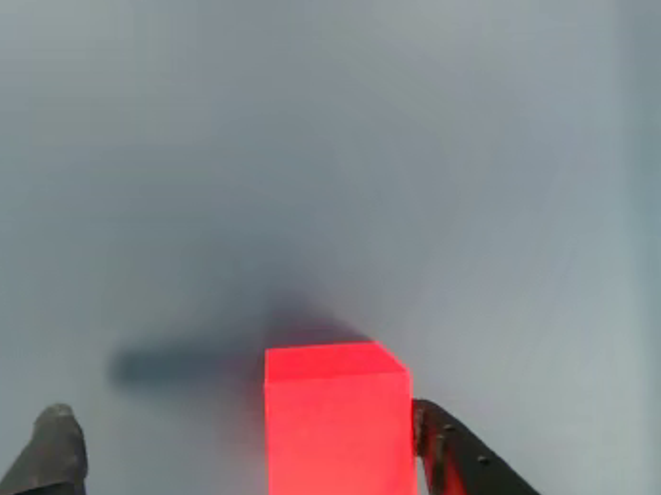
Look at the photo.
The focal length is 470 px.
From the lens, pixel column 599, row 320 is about 16.3 cm away.
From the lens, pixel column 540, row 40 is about 15.3 cm away.
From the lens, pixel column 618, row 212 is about 16.1 cm away.
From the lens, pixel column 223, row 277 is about 14.5 cm away.
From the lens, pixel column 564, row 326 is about 16.2 cm away.
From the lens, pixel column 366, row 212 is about 14.9 cm away.
